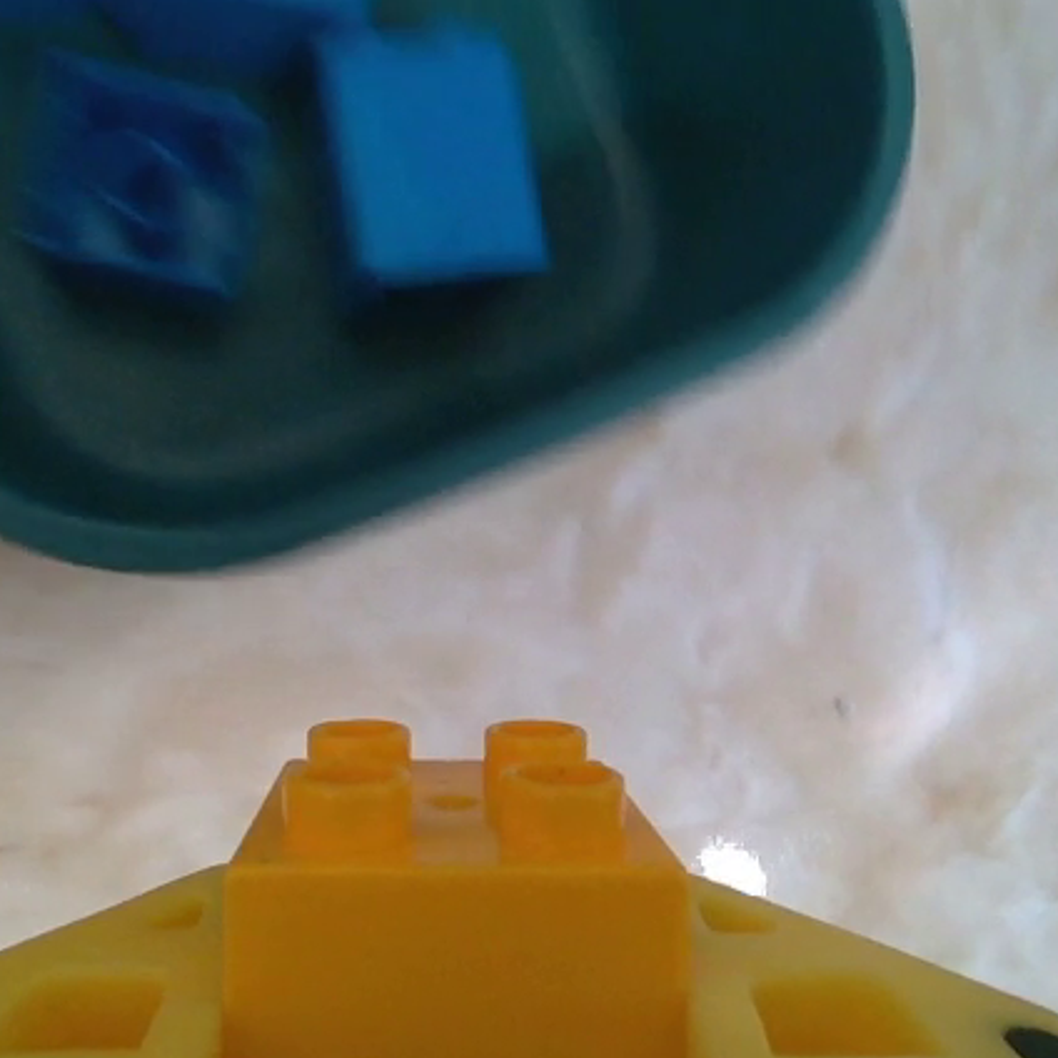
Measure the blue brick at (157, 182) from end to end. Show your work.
Physical span ≈ 3.5 cm
Edge pixels: (35, 161), (254, 199)
Span in the image = sqrt((254 - 35)^2 + (199 - 161)^2) = 222 px
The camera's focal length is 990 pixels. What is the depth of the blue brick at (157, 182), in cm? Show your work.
Distance from the camera = focal length * physical span / span in the image = 990 * 3.5 / 222 = 15.6 cm
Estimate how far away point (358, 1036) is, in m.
0.06
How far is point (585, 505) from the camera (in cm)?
20.4
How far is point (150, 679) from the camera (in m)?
0.18
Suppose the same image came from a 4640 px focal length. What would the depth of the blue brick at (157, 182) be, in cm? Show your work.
Distance from the camera = focal length * physical span / span in the image = 4640 * 3.5 / 222 = 73.2 cm
